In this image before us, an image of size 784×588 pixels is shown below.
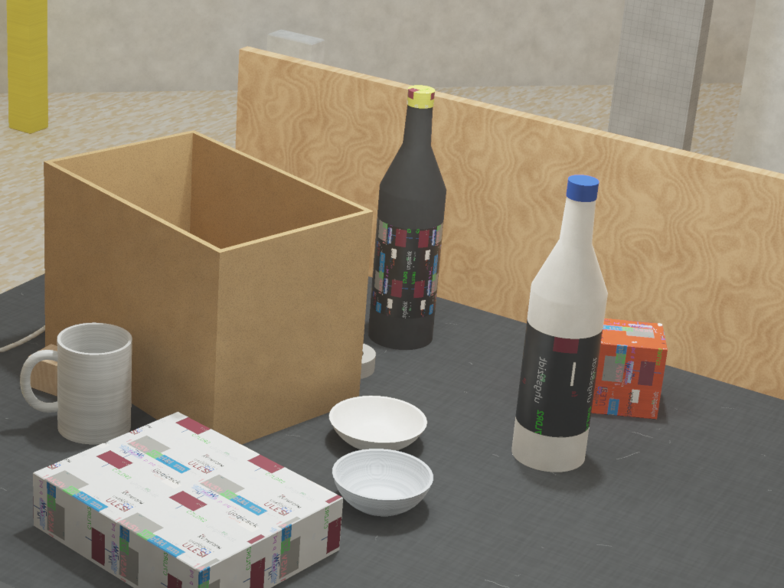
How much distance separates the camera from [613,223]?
6.973ft

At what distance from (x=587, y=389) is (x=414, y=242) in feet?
1.011

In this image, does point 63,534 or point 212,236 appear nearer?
point 63,534

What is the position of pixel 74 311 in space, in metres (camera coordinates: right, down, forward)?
(-0.342, 0.019, 1.810)

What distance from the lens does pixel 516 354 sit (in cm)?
194.9

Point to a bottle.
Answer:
(562, 342)

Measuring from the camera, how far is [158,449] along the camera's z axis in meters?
1.570

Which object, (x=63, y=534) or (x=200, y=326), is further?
(x=200, y=326)

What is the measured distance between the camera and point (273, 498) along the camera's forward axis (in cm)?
150.6

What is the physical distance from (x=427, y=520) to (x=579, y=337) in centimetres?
23.3

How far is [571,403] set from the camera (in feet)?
5.490

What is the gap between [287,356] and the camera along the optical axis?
1709 mm

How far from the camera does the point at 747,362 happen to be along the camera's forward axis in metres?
2.094

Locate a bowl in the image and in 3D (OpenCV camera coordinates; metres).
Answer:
[377,423], at (-0.015, 0.135, 1.758)

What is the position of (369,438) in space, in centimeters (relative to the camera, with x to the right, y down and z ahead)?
(-2.3, 14.9, 173.0)

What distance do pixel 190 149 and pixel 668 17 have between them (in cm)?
171.5

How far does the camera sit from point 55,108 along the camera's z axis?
509.1 centimetres

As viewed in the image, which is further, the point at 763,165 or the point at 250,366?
the point at 763,165

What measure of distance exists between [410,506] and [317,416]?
22.5cm
